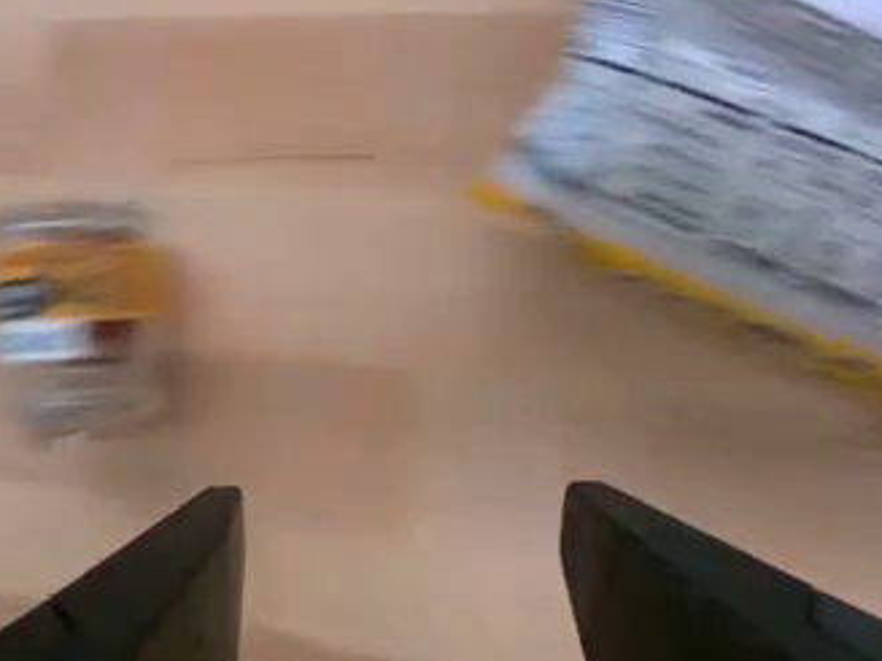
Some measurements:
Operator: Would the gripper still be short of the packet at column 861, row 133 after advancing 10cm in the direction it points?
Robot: no
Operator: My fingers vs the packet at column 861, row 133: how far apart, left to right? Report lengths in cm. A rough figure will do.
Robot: right by 8cm
